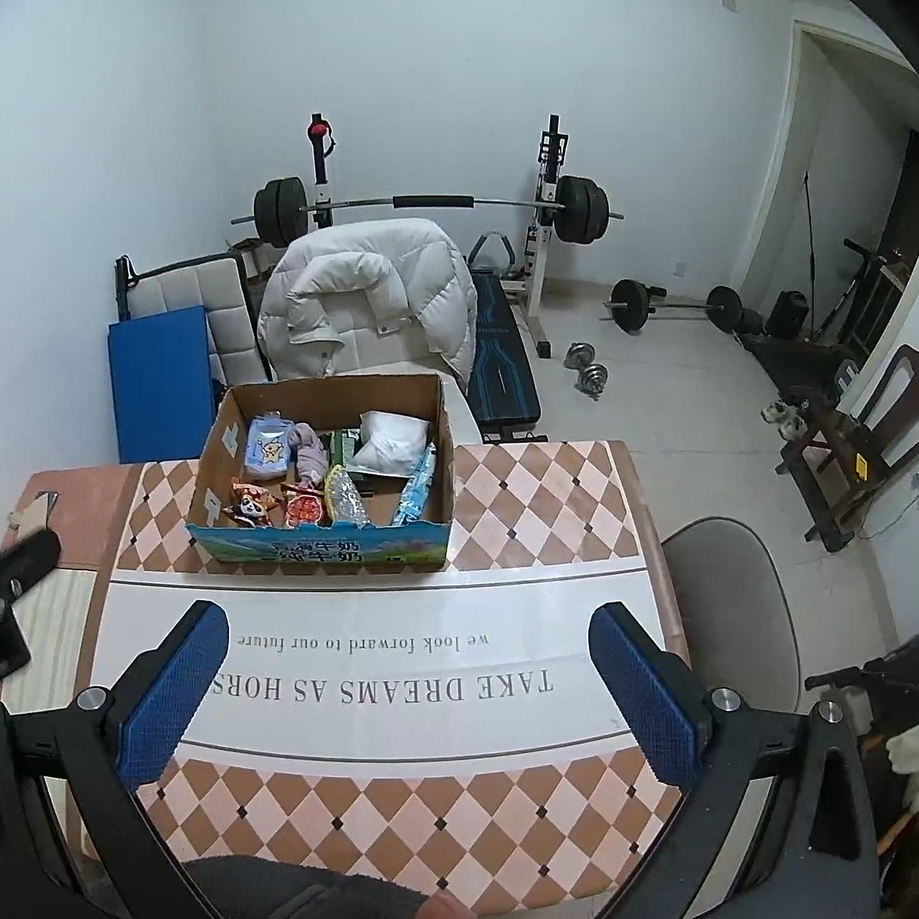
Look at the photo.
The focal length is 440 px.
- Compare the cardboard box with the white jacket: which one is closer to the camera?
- The cardboard box.
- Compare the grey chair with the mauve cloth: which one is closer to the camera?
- The grey chair.
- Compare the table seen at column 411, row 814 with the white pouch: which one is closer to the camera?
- The table.
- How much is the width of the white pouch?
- 9.0 centimetres.
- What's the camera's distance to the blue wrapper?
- 59.0 centimetres.
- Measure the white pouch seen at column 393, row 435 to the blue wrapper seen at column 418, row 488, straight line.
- 8.8 centimetres.
